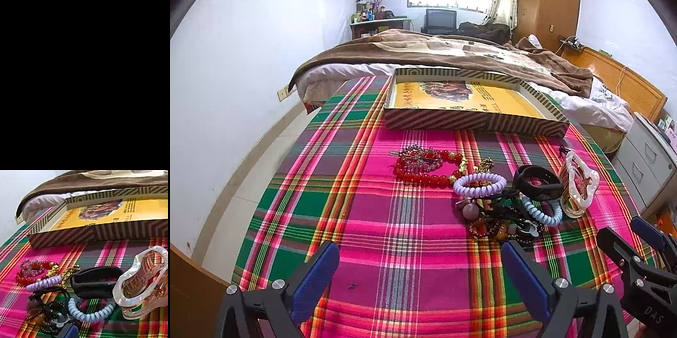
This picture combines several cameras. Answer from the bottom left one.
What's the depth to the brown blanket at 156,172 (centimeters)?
Maybe 103.1 cm.
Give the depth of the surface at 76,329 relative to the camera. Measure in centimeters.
11.0 cm or so.
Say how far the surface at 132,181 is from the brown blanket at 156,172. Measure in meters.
About 0.325 m, straight-line.
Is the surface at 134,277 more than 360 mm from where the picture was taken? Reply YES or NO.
NO.
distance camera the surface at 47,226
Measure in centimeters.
43.8 cm.
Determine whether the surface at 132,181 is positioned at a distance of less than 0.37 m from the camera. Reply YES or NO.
NO.
